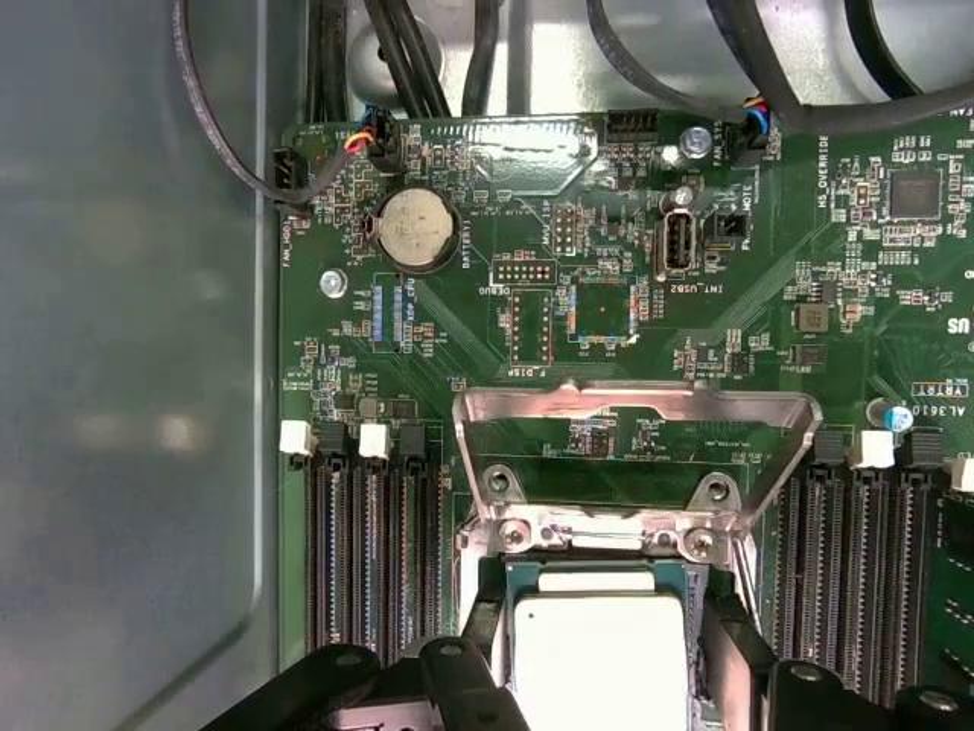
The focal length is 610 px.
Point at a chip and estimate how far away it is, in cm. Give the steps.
Pixel: (915, 189)
Endpoints: (891, 194), (939, 194)
Apparent size = 939 - 891 = 48 px
True size ≈ 1.1 cm
Depth = focal length * true size / apparent size = 610 * 1.1 / 48 = 14.0 cm
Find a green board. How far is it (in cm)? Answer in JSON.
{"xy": [827, 285], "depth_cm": 14.6}
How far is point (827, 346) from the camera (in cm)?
14.7
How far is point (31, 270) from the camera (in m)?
0.093
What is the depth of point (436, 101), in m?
0.170
